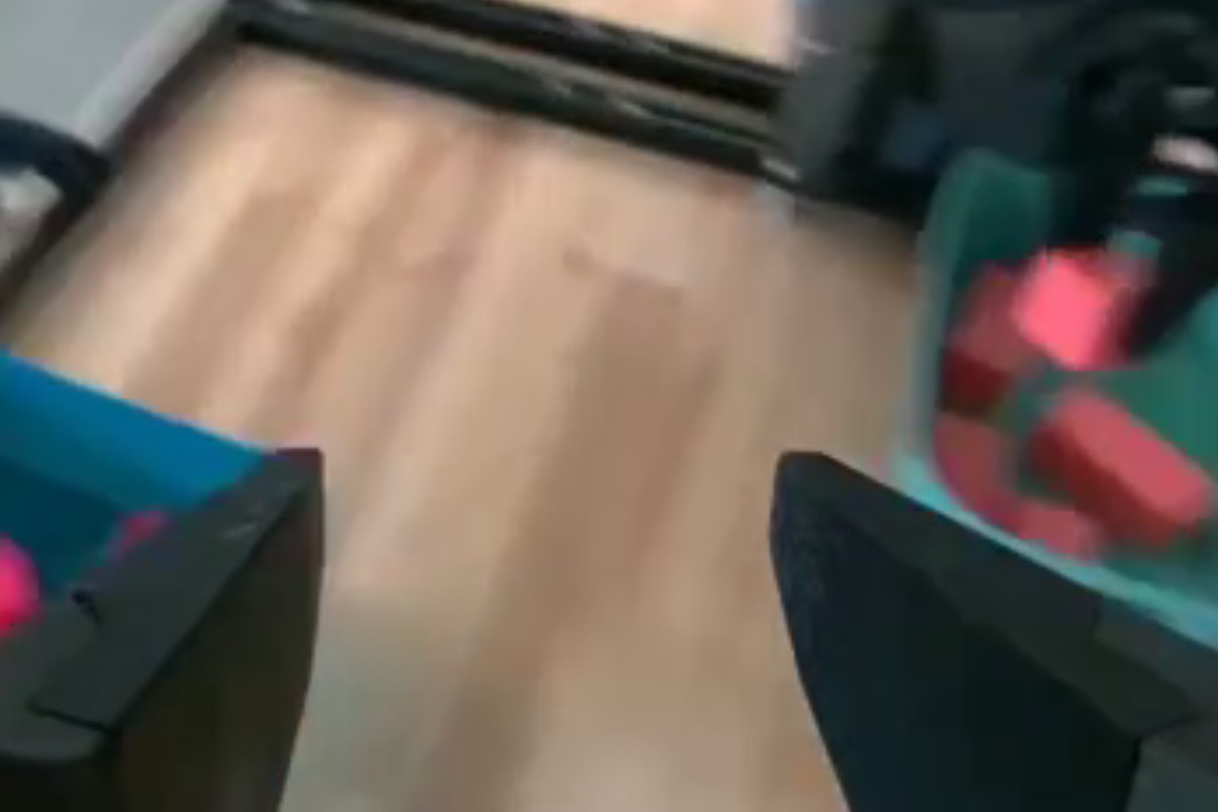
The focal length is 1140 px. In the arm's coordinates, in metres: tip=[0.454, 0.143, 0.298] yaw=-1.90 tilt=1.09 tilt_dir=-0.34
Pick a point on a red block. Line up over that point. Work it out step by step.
Red block: at (1100, 456)
Going straight down, the gripper lands: below the image
Error right in the image ≈ 0.238 m
Error up in the image ≈ 0.197 m
Image right, in the arm's axes = (cos(yaw), sin(yaw)) = (cos(-1.90), sin(-1.90)) = (-0.323, -0.946)
Image up, in the arm's axes = (-sin(yaw), cos(yaw)) = (0.946, -0.323)
Move = error right · image right + error up · image up = 0.238 · (-0.323, -0.946) + 0.197 · (0.946, -0.323) = (0.109, -0.289) m
Goal = tip + move = (0.454, 0.143) + (0.109, -0.289) = (0.563, -0.146) m
Length of the move = √(0.109² + (-0.289)²) = 0.309 m
Lined up before the move (within 0.02 m)? 0.309 ≥ 0.02, so no
